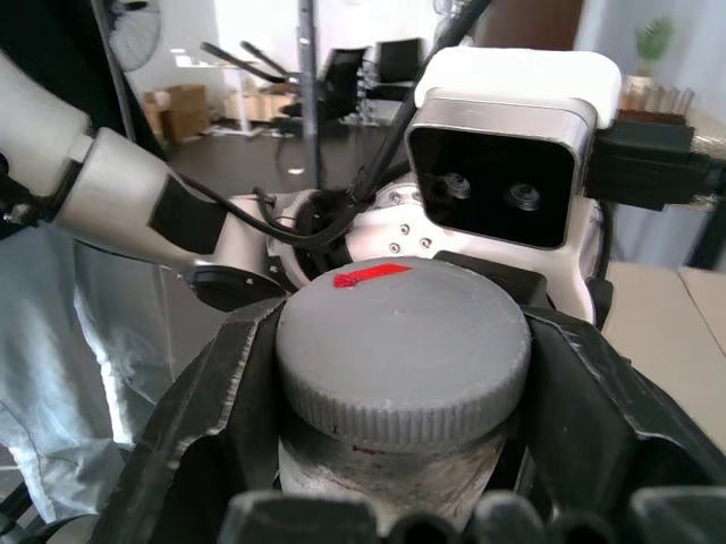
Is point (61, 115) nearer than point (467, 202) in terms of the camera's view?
No

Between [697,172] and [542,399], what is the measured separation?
6.1 cm

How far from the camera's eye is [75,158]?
23.4cm

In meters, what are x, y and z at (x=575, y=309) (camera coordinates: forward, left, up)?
(0.137, -0.068, -0.012)

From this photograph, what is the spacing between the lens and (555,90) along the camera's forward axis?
0.323 ft

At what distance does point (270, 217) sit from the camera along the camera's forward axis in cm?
26.7

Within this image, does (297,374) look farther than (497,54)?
No

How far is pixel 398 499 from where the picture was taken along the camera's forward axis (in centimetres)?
7.9

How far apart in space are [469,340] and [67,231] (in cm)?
24.7

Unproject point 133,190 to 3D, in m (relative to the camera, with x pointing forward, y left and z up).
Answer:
(0.246, 0.124, 0.044)

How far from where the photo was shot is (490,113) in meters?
0.10

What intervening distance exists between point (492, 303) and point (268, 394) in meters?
0.05

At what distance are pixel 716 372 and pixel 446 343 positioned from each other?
18.67 inches

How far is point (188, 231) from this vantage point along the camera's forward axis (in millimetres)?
265

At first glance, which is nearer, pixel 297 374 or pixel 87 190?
pixel 297 374

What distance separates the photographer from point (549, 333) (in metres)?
0.08

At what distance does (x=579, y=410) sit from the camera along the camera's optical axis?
0.07 metres

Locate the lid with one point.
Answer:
(403, 341)
